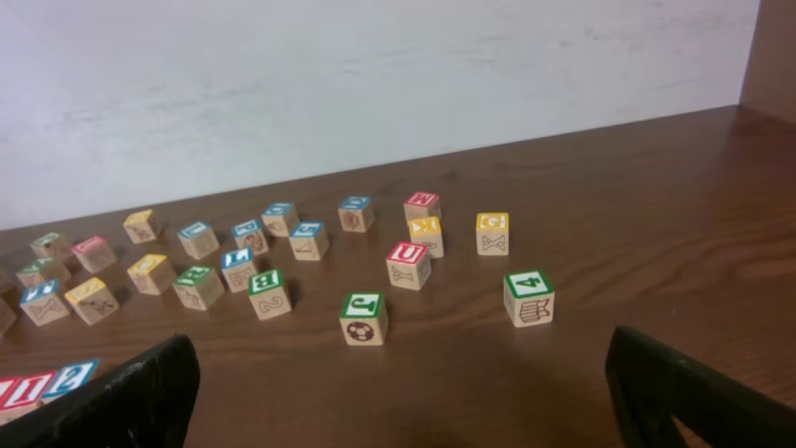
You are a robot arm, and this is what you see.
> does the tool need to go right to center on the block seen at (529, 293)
Yes
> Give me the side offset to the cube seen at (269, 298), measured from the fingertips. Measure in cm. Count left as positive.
11.1
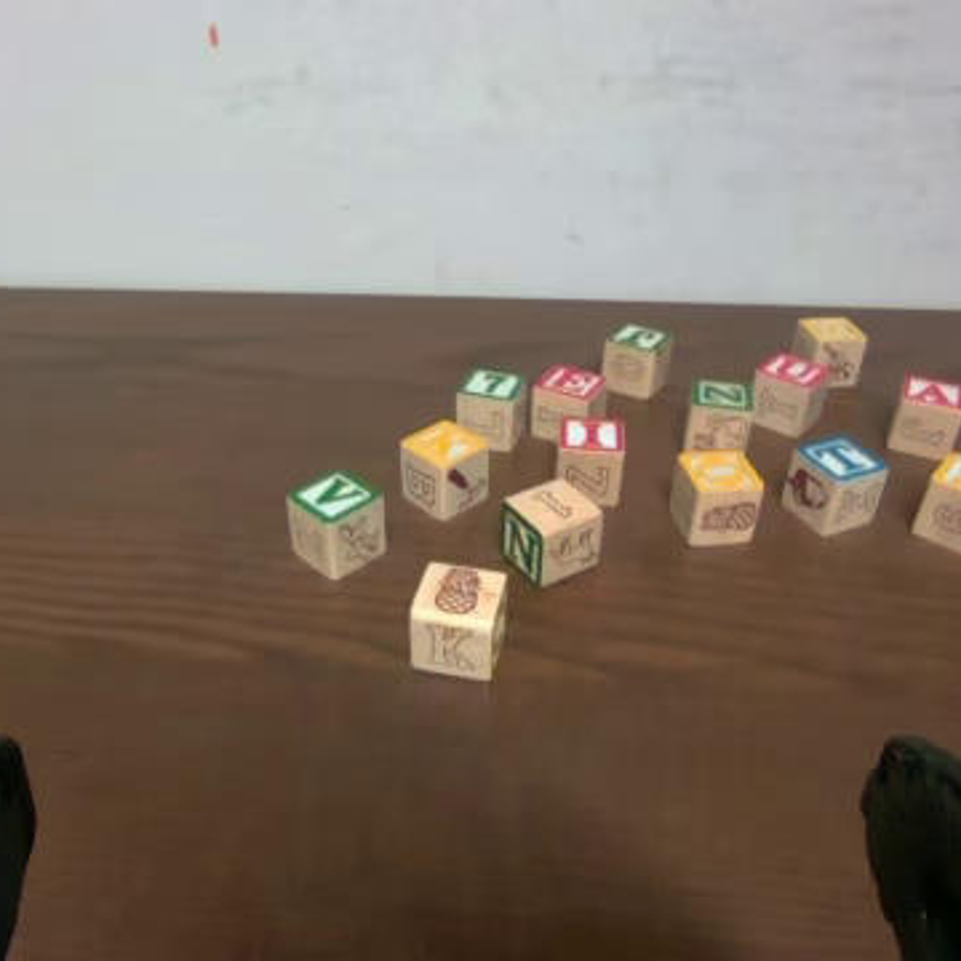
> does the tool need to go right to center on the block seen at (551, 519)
Yes
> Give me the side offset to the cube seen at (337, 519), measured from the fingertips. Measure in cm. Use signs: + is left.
4.2
